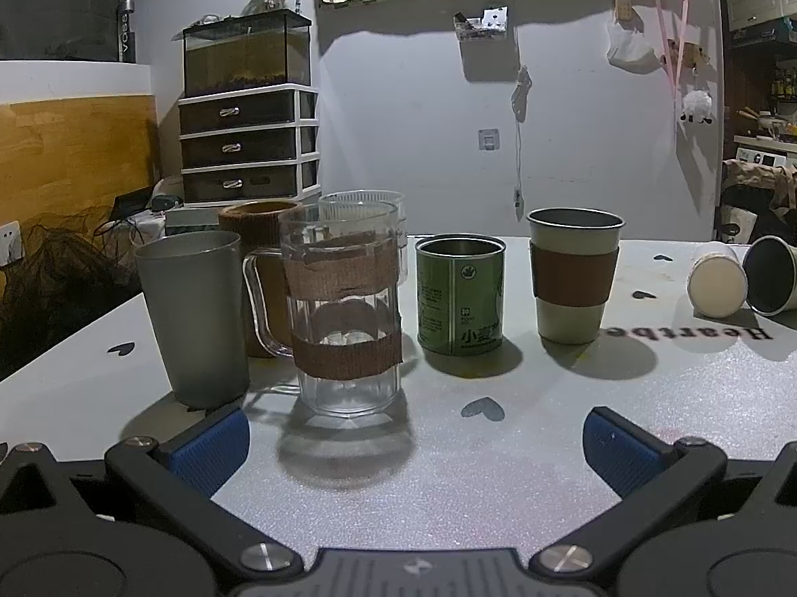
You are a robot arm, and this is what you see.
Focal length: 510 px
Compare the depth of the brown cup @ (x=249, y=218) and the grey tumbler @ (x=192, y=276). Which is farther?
the brown cup
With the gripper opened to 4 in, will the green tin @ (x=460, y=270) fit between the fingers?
yes
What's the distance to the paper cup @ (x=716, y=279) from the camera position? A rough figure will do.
approx. 17 in
